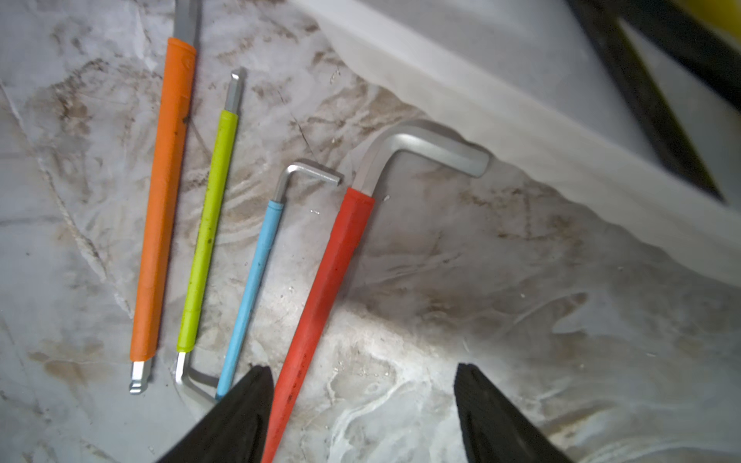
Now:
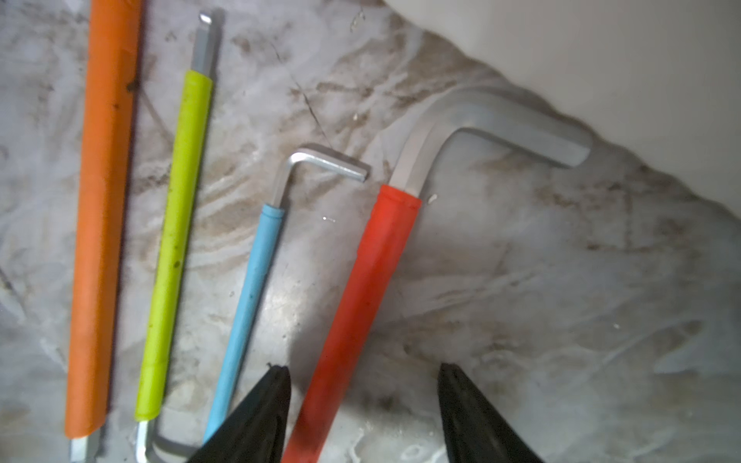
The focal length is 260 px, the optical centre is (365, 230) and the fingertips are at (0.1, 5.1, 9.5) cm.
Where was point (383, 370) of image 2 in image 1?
[351, 323]
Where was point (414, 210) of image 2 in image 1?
[369, 206]
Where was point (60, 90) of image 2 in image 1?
[138, 121]
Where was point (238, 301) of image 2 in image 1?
[250, 269]
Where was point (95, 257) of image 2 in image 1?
[157, 235]
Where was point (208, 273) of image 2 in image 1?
[230, 248]
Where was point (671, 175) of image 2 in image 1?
[549, 185]
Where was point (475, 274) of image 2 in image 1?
[417, 254]
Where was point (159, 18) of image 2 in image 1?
[205, 74]
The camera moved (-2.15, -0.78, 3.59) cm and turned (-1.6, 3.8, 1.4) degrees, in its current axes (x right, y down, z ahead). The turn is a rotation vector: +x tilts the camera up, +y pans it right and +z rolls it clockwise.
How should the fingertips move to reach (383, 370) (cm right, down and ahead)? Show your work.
Same point in image 1: (351, 323)
Lens distortion: small
Without the rotation = (351, 323) rotated by (1.6, -3.8, -1.4) degrees = (336, 316)
Shift in y = 316 - 370 = -54 px
Pixels from centre = 316 - 230 = 86 px
Depth = (focal length · move down - pixels from centre · move ahead) / shift = (260 · (-0.78) - 86 · 3.59) / (-54) = (-202.8 - 308.74) / (-54) = -511.54 / (-54) = 9.5 cm
Right of the camera ≈ 0.7 cm
Down from the camera ≈ 4.8 cm
Offset = (right, down, depth) - fingertips = (0.7, 4.8, 9.5) - (0.1, 5.1, 9.5) = (0.6, -0.3, 0.0) cm
Between the fingers? yes
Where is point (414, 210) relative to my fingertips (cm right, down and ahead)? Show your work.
Same point in image 1: (369, 206)
Lens distortion: small
Without the rotation = (369, 206) rotated by (1.6, -3.8, -1.4) degrees = (351, 199)
Shift in x = 351 - 414 = -63 px
Pixels from centre = 351 - 365 = -14 px
Depth = (focal length · move right - pixels from centre · move ahead) / shift = (260 · (-2.15) - (-14) · 3.59) / (-63) = (-559 - (-50.26)) / (-63) = -508.74 / (-63) = 8.1 cm
Right of the camera = (x - centre x) · depth / focal length = (414 - 365) · 8.1 / 260 = 1.5 cm
Down from the camera = (y - centre y) · depth / focal length = (210 - 230) · 8.1 / 260 = -0.6 cm
Offset = (right, down, depth) - fingertips = (1.5, -0.6, 8.1) - (0.1, 5.1, 9.5) = (1.4, -5.7, -1.4) cm
Between the fingers? no
